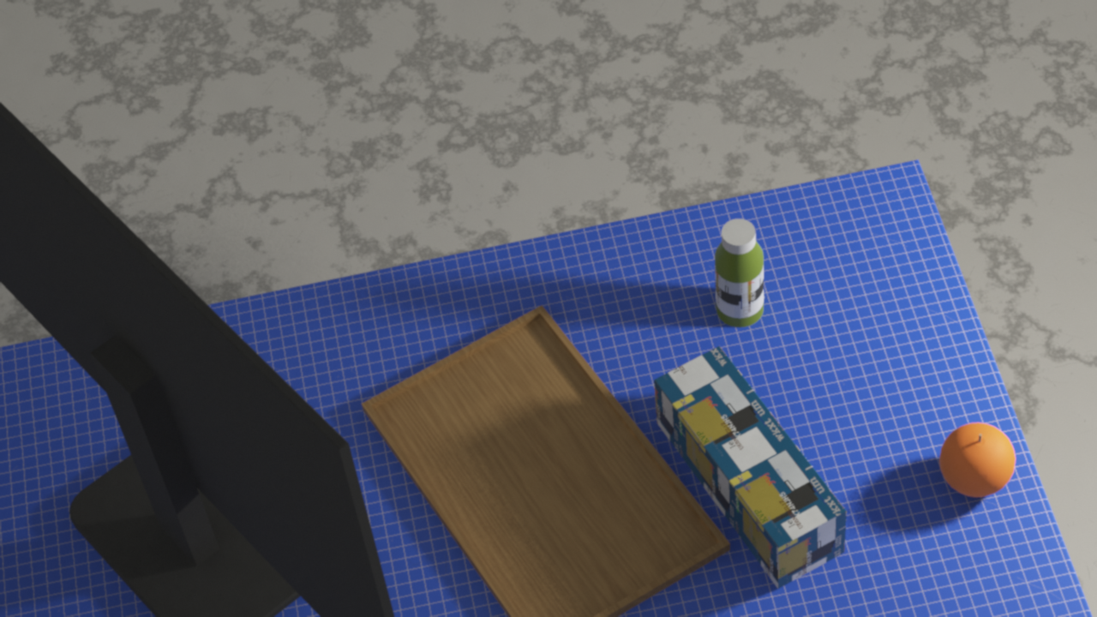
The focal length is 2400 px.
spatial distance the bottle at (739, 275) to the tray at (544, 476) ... 25 centimeters
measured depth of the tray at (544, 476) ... 213 centimeters
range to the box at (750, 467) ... 204 centimeters
